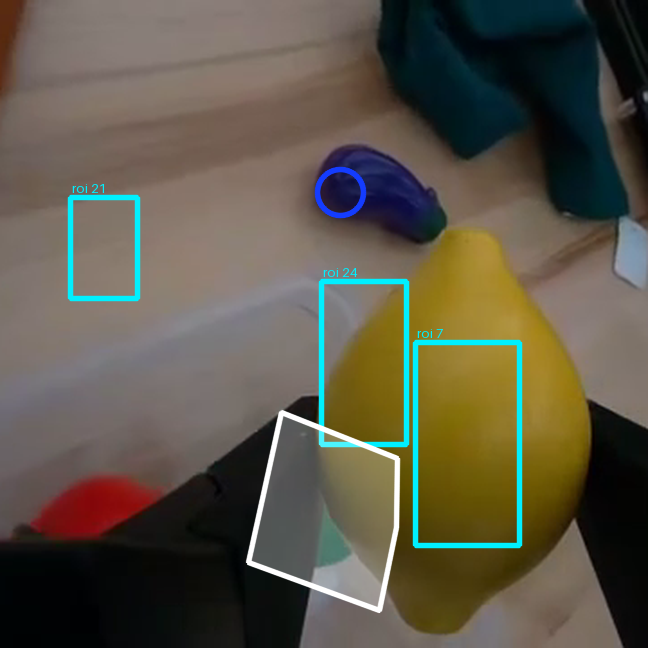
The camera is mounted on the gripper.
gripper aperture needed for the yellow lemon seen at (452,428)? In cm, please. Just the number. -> 4.3
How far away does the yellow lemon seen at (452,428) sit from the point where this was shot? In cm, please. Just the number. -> 7.8
